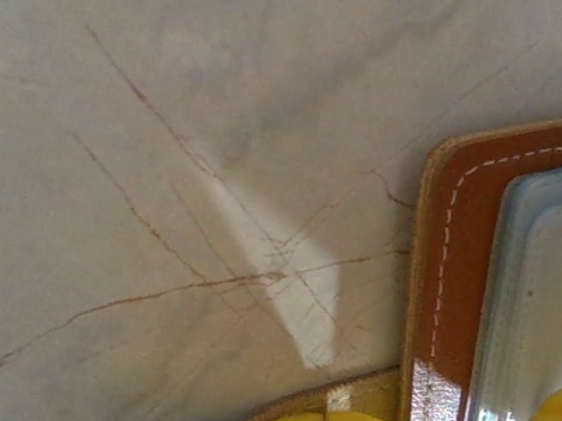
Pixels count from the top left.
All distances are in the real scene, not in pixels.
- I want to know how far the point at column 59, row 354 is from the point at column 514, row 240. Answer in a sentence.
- In the real scene, the point at column 59, row 354 and the point at column 514, row 240 are separated by 0.063 meters, point to point.
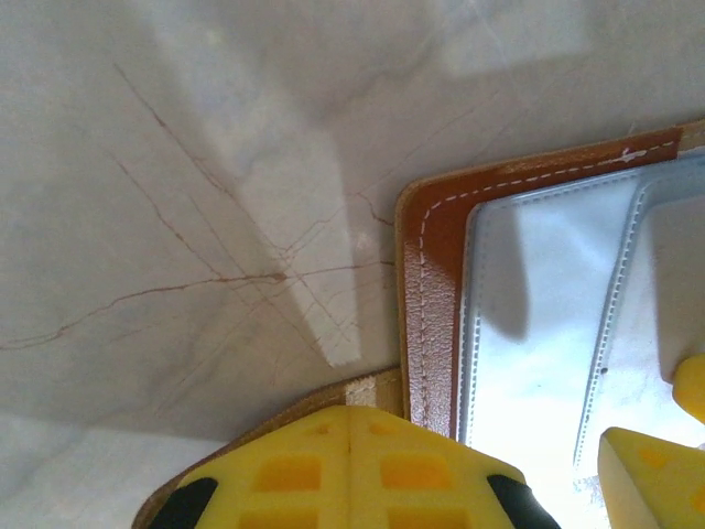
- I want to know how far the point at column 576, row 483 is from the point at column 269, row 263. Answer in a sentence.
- In the real scene, the point at column 576, row 483 and the point at column 269, row 263 are separated by 0.131 meters, point to point.
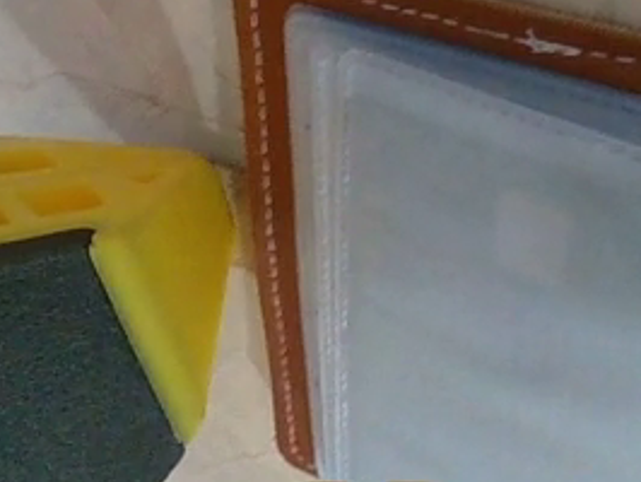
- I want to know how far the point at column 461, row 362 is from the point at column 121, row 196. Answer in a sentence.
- In the real scene, the point at column 461, row 362 and the point at column 121, row 196 are separated by 0.051 meters, point to point.
